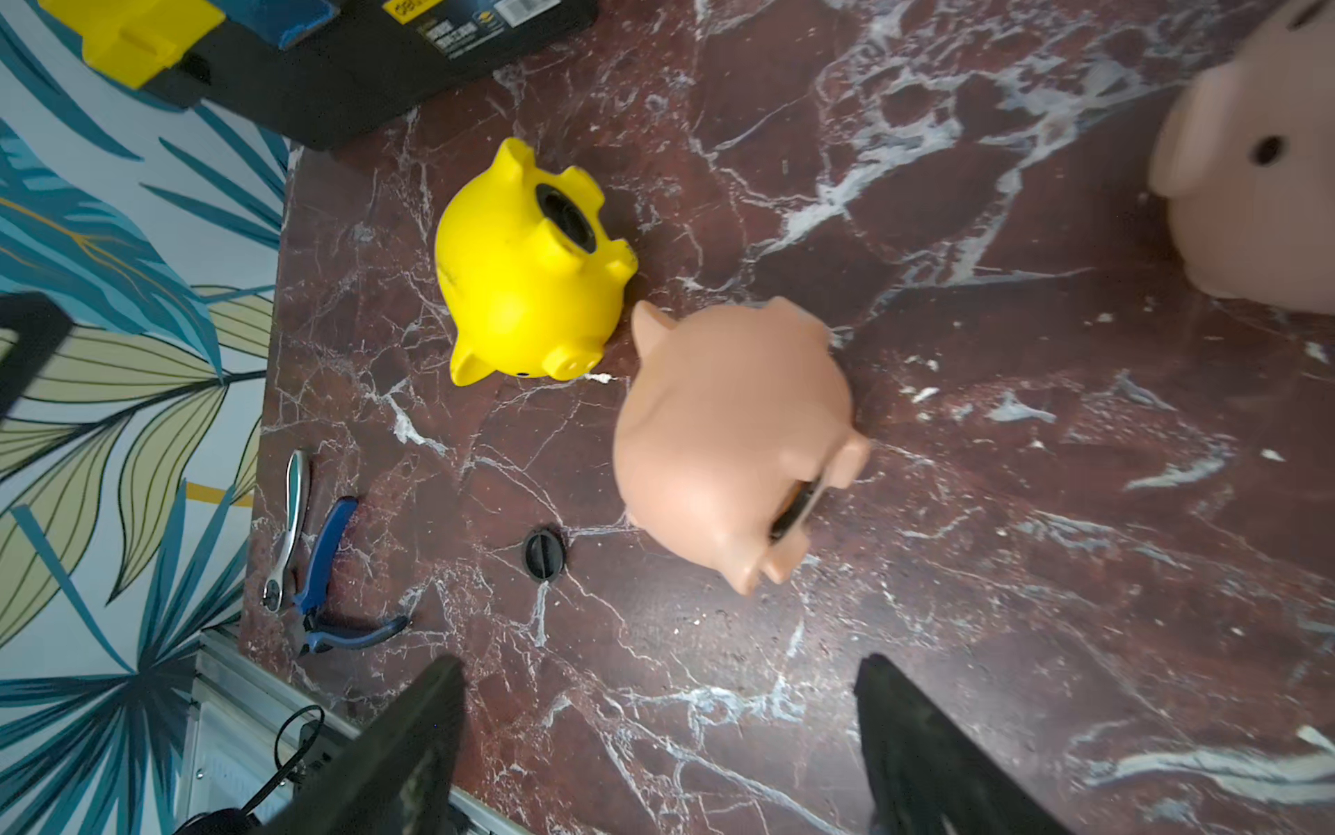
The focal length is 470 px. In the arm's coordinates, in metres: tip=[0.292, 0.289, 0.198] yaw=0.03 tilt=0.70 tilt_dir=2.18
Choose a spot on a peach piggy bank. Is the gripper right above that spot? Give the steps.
Peach piggy bank: at (734, 442)
Where the gripper would land: (761, 580)
Gap right in the picture ≈ -0.008 m
Gap up in the picture ≈ 0.049 m
Picture right, in the arm's axes = (cos(yaw), sin(yaw)) = (cos(0.03), sin(0.03)) = (1.000, 0.030)
Picture up, in the arm's axes = (-sin(yaw), cos(yaw)) = (-0.030, 1.000)
Move = gap right × picture right + gap up × picture up = -0.008 × (1.000, 0.030) + 0.049 × (-0.030, 1.000) = (-0.009, 0.049) m
Goal = tip + move = (0.292, 0.289) + (-0.009, 0.049) = (0.283, 0.338) m
Length of the move = √((-0.009)² + 0.049²) = 0.050 m
Lined up (within 0.02 m)? 0.050 ≥ 0.02, so no
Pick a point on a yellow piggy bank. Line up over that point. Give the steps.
Yellow piggy bank: at (535, 273)
Where the gripper would land: (761, 580)
Gap right in the picture ≈ -0.111 m
Gap up in the picture ≈ 0.130 m
Picture right, in the arm's axes = (cos(yaw), sin(yaw)) = (cos(0.03), sin(0.03)) = (1.000, 0.030)
Picture up, in the arm's axes = (-sin(yaw), cos(yaw)) = (-0.030, 1.000)
Move = gap right × picture right + gap up × picture up = -0.111 × (1.000, 0.030) + 0.130 × (-0.030, 1.000) = (-0.115, 0.127) m
Goal = tip + move = (0.292, 0.289) + (-0.115, 0.127) = (0.177, 0.416) m
Length of the move = √((-0.115)² + 0.127²) = 0.171 m
Lined up before the move (within 0.02 m)? 0.171 ≥ 0.02, so no
